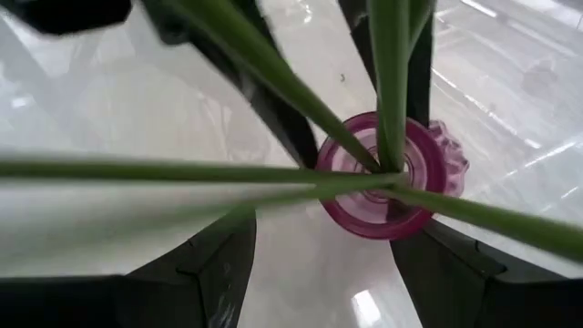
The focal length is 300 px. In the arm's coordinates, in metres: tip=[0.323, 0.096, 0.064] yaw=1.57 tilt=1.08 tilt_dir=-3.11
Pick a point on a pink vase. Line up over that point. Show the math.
Pink vase: pixel (387, 214)
Spot straight below the gripper: (321, 284)
Offset right in the image ≈ 0.019 m
Offset up in the image ≈ -0.008 m, ignoring height (the point only appears above the landing spot because of the viewpoint)
Image right, in the arm's axes = (cos(yaw), sin(yaw)) = (cos(1.57), sin(1.57)) = (0.001, 1.000)
Image up, in the arm's axes = (-sin(yaw), cos(yaw)) = (-1.000, 0.001)
Move = offset right × image right + offset up × image up = 0.019 × (0.001, 1.000) + (-0.008) × (-1.000, 0.001) = (0.008, 0.019) m
Goal = tip + move = (0.323, 0.096) + (0.008, 0.019) = (0.331, 0.115) m
Length of the move = √(0.008² + 0.019²) = 0.021 m
Already lined up (within 0.02 m)? 0.021 ≥ 0.02, so no
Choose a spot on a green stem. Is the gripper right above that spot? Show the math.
Green stem: pixel (211, 15)
Spot straight below the gripper: (321, 284)
Offset right in the image ≈ -0.029 m
Offset up in the image ≈ 0.021 m
Image right, in the arm's axes = (cos(yaw), sin(yaw)) = (cos(1.57), sin(1.57)) = (0.001, 1.000)
Image up, in the arm's axes = (-sin(yaw), cos(yaw)) = (-1.000, 0.001)
Move = offset right × image right + offset up × image up = -0.029 × (0.001, 1.000) + 0.021 × (-1.000, 0.001) = (-0.021, -0.029) m
Goal = tip + move = (0.323, 0.096) + (-0.021, -0.029) = (0.302, 0.067) m
Length of the move = √((-0.021)² + (-0.029)²) = 0.036 m
Lined up (within 0.02 m)? 0.036 ≥ 0.02, so no
